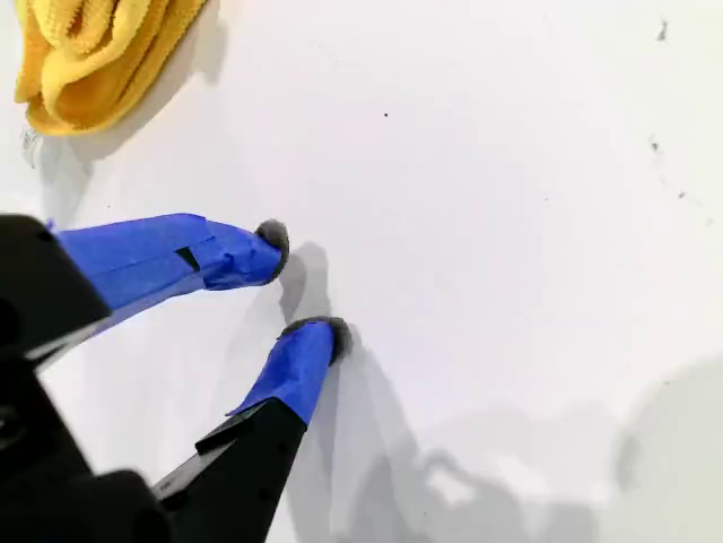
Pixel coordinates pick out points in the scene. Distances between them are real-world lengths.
Point 691,59 and point 371,80 are 80 millimeters apart.
Of the towel seen at 90,57 and point 462,370, the one sitting further away is the towel seen at 90,57.
Going straight from point 664,141 to the towel seen at 90,57 covers 198 millimeters.
Point 371,80 has a depth from the camera of 148 millimeters.
The range from the camera to point 398,42 is 142 millimeters.
